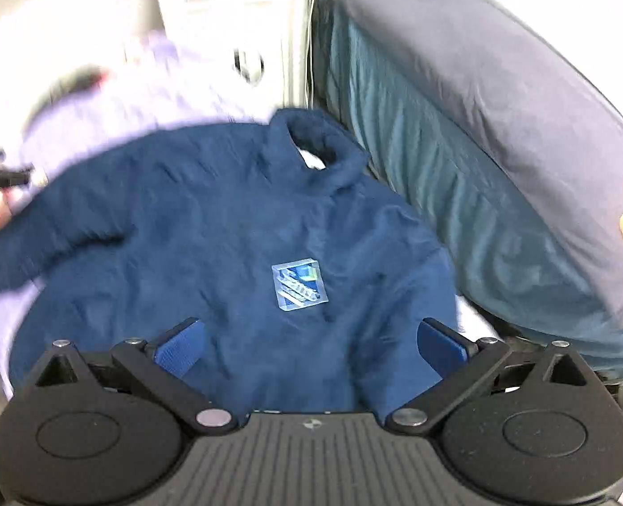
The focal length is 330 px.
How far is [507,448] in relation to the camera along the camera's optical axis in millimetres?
44

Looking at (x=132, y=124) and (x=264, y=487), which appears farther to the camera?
(x=132, y=124)

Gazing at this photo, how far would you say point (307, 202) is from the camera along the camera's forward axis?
0.416m

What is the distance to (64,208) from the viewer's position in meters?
0.369

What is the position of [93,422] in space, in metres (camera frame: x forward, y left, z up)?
(0.048, 0.042, -0.033)

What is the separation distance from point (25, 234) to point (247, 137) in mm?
375

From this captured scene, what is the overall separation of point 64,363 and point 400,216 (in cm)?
37.2

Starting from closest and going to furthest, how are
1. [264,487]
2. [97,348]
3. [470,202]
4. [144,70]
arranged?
[264,487] < [97,348] < [144,70] < [470,202]

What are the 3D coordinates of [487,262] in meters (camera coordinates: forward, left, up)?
(0.709, -0.415, -0.022)

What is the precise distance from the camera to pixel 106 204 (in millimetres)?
382

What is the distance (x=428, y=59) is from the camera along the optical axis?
0.661 meters

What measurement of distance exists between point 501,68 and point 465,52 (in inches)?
3.99

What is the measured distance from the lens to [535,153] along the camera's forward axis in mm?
516

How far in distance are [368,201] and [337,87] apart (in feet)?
2.689

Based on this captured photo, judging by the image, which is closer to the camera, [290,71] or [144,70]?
[144,70]

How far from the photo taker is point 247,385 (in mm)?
306

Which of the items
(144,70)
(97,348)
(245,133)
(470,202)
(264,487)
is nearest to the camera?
(264,487)

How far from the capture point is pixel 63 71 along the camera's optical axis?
0.796 metres

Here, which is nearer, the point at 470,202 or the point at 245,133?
the point at 245,133

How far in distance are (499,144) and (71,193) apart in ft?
2.476

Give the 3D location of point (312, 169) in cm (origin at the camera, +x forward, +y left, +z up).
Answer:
(44.2, -0.1, 11.4)

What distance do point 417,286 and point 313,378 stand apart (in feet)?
0.477

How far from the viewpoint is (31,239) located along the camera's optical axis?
1.179ft
